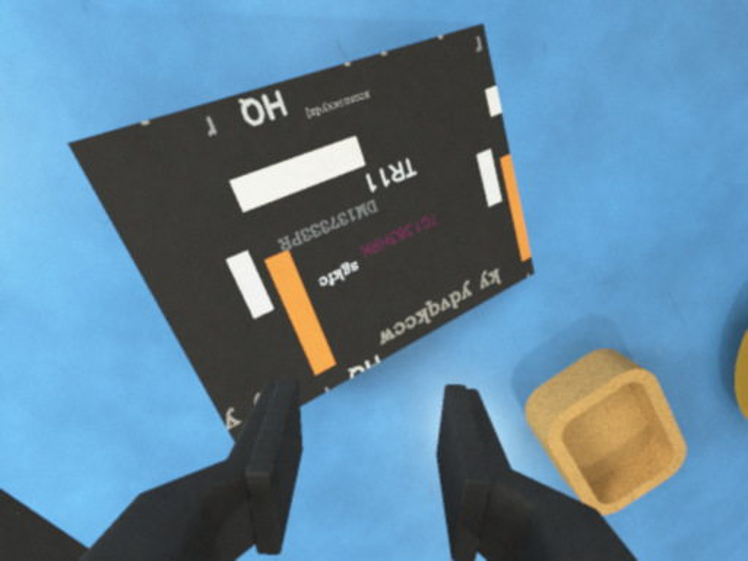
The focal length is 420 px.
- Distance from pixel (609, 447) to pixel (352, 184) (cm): 25.3
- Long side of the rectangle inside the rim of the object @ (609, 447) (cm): 8.1
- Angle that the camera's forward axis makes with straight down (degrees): 20
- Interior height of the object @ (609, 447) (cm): 1.9
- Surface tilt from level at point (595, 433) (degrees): 0
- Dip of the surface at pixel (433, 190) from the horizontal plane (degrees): 16
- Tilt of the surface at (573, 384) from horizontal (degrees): 90
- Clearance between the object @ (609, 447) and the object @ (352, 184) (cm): 7.2
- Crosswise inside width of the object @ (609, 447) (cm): 5.9
